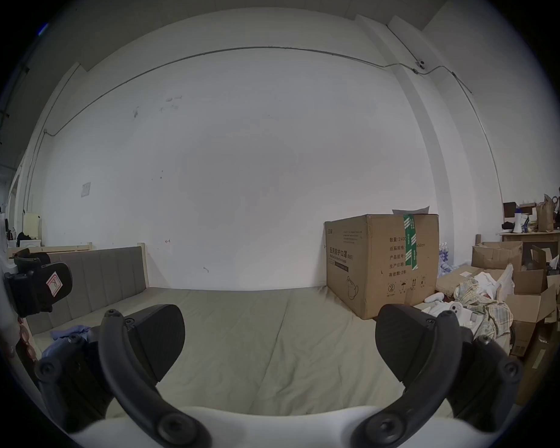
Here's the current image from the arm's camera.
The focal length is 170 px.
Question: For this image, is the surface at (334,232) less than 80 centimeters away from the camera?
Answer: nope

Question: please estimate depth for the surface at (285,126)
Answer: 133 centimeters

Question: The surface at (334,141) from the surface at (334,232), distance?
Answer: 83 centimeters

